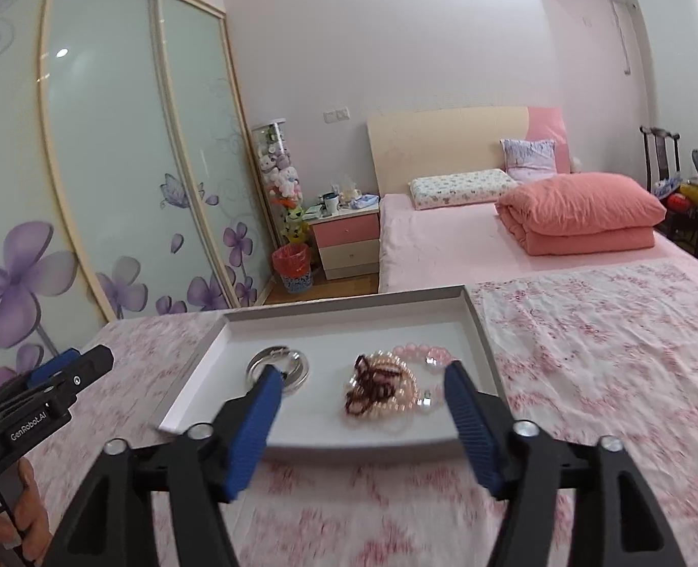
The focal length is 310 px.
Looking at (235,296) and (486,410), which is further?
(235,296)

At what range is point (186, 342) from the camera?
438 millimetres

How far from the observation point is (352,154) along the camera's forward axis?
2130 millimetres

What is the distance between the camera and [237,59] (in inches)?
72.04

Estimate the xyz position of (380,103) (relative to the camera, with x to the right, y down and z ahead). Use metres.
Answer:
(0.207, -1.263, 1.933)

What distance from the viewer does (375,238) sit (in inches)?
79.64

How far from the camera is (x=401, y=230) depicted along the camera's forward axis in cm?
153.0

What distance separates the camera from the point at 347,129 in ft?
6.72

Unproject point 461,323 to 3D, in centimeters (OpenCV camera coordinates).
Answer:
(12.8, 4.5, 34.0)

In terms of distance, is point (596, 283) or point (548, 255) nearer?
point (596, 283)

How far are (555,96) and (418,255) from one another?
6.138 feet

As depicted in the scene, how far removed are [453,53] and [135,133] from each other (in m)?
2.02

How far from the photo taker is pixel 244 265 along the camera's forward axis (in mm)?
1960

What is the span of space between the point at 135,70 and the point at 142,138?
0.39m

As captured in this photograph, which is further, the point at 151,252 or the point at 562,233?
the point at 151,252

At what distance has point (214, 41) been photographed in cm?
157.9

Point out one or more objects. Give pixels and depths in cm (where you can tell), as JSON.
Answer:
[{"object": "shallow white box tray", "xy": [201, 396], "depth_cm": 32.0}, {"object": "dark red bead string", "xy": [384, 390]}]

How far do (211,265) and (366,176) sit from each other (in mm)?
1251
